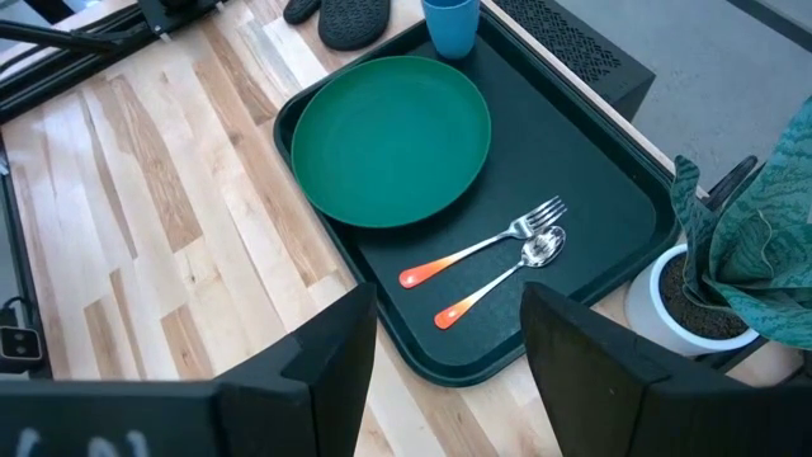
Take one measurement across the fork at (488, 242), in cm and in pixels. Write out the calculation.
True span ≈ 21.4 cm
Opposite edges: (402, 286), (565, 205)
Span in the image = √((565 - 402)² + (286 - 205)²) = 182 px
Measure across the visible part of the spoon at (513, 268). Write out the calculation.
True span ≈ 18.0 cm
Opposite edges: (436, 322), (565, 233)
Span in the image = √((565 - 436)² + (322 - 233)²) = 157 px
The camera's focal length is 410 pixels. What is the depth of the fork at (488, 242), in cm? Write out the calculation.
Depth = focal length · true span / span in the image = 410 · 21.4 / 182 = 48.2 cm
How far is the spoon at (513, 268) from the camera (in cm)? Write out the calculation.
Depth = focal length · true span / span in the image = 410 · 18.0 / 157 = 47.0 cm
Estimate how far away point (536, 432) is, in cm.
39.9
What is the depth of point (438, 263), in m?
0.48
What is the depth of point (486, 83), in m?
0.57
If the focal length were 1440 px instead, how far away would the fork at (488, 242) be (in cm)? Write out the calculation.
Depth = focal length · true span / span in the image = 1440 · 21.4 / 182 = 169.3 cm
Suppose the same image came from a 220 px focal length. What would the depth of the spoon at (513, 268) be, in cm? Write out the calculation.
Depth = focal length · true span / span in the image = 220 · 18.0 / 157 = 25.2 cm
